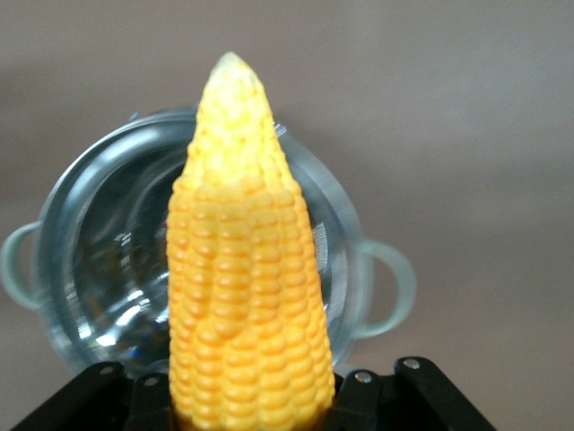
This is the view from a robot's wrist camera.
What's the distance to the spot at <305, 250> from the camera position? A rough figure will do. Use a full sentence. -> From the look of it, the spot at <305, 250> is 11 centimeters from the camera.
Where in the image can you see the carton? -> This image doesn't seem to have a carton in it.
Compare the depth of the spot at <486, 197> and the spot at <250, 355>. Which is farther? Use a full sentence. -> Of the spot at <486, 197> and the spot at <250, 355>, the more remote from the camera is the spot at <486, 197>.
Find the corn. Give the pixel, then the depth in cm. -> <244, 269>, 10 centimeters
